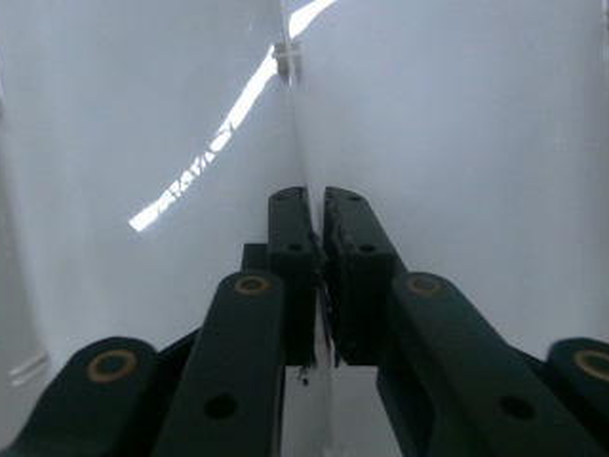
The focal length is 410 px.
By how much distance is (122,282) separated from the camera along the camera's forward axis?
13.7 cm

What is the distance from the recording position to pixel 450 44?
123 mm

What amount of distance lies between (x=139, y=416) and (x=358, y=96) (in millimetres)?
104

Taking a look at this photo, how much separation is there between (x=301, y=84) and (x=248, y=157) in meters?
0.027

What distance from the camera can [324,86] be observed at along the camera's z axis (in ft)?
0.410

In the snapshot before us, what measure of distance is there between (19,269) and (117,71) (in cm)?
7.3

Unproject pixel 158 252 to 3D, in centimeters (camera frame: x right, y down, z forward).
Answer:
(-4.8, 0.8, 13.5)

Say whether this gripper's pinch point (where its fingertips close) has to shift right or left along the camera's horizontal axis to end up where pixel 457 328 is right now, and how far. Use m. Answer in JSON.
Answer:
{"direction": "right", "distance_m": 0.024}

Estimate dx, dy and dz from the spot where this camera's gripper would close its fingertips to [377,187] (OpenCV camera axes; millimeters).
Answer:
(22, -8, 22)

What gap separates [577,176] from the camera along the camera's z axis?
5.08 inches

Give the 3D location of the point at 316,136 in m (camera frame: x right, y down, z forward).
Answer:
(0.004, -0.028, 0.127)

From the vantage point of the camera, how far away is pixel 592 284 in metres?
0.134

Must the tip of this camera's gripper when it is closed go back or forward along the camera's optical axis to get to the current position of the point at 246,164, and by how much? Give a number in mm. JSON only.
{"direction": "forward", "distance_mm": 23}

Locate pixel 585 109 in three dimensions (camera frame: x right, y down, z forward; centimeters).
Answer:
(8.4, -3.6, 12.6)

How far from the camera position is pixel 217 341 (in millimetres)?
63

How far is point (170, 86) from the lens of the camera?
125 mm

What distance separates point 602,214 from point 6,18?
193 mm

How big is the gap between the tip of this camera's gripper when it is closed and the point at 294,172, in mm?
27

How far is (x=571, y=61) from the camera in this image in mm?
124

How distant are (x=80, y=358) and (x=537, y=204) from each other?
5.10 inches

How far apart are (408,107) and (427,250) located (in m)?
0.044

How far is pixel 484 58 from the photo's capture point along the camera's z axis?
0.123 meters
